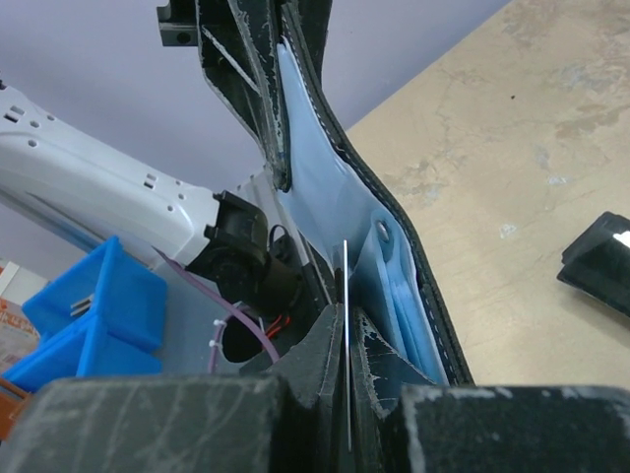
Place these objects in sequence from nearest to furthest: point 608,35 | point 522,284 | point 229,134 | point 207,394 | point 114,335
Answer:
point 207,394
point 522,284
point 608,35
point 114,335
point 229,134

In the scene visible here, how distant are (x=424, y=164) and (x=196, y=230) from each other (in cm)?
28.6

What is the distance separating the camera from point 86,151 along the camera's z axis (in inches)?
14.42

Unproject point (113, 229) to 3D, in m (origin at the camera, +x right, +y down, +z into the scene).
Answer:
(-0.330, -0.012, 0.733)

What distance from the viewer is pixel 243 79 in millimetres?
190

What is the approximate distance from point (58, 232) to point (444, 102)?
0.60m

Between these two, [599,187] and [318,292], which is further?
[318,292]

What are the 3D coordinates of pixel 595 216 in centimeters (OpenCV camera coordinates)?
(24.7, -1.8, 35.5)

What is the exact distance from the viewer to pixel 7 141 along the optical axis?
33.2 centimetres

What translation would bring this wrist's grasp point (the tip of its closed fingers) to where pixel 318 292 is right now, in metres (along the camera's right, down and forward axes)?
(-0.007, 0.036, 0.344)

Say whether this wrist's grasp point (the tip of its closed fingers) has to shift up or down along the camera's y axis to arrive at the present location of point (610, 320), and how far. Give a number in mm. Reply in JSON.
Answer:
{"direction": "down", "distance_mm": 35}

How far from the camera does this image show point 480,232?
0.42 meters

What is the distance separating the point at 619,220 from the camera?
31.9 cm

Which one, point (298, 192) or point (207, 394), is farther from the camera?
point (298, 192)

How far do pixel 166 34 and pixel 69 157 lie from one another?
20.3 centimetres

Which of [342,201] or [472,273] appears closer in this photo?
[342,201]

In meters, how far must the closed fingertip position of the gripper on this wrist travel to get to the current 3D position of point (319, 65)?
0.10

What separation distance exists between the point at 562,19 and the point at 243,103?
1.741ft

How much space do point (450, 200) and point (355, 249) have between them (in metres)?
0.37

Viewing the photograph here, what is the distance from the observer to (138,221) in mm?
390

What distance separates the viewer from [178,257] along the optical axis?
0.41 metres

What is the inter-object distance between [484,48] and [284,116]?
54.1 cm

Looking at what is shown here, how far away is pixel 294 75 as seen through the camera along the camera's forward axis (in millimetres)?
133

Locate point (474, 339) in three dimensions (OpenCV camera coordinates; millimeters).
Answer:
(139, 89, 359)

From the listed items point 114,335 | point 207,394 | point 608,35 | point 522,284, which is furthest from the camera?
point 114,335

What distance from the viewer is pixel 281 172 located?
0.16 m

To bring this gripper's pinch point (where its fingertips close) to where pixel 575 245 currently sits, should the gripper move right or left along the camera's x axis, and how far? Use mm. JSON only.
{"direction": "right", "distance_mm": 200}
